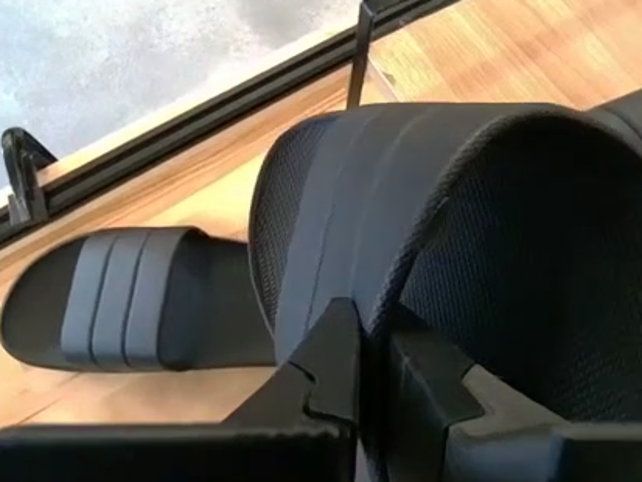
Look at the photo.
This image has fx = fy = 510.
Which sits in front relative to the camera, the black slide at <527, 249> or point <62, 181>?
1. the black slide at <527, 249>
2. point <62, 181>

1

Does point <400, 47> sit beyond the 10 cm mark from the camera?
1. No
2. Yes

2

